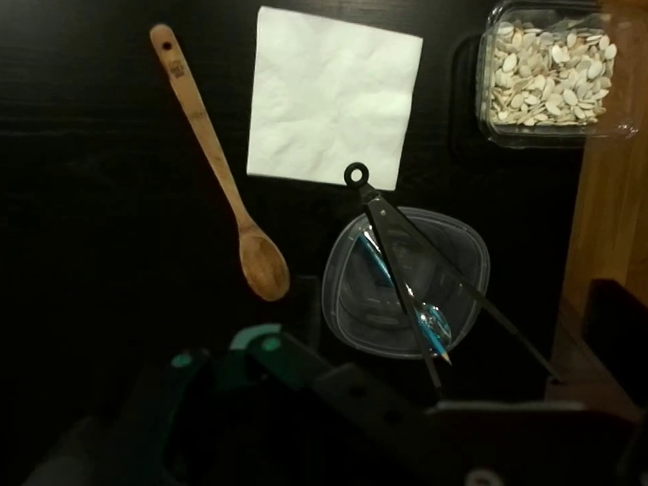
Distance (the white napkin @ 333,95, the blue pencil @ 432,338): 27.6 cm
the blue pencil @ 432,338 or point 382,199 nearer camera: Point 382,199
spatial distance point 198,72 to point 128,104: 7.5 cm
